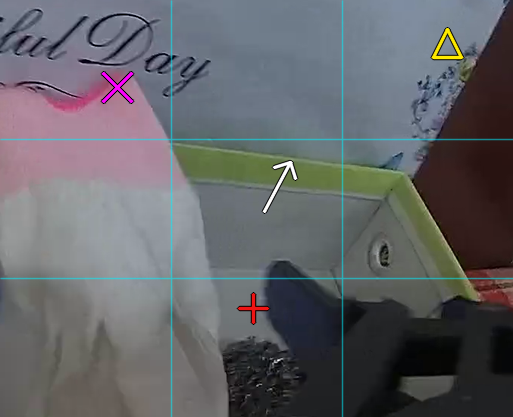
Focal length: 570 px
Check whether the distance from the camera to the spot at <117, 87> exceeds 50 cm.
No.
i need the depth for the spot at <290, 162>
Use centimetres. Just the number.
28.3
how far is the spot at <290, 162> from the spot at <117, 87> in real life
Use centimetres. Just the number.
10.0
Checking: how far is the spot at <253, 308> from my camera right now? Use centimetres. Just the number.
31.5
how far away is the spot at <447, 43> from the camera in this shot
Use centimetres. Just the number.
27.6
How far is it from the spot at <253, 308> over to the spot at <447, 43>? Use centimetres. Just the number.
17.7
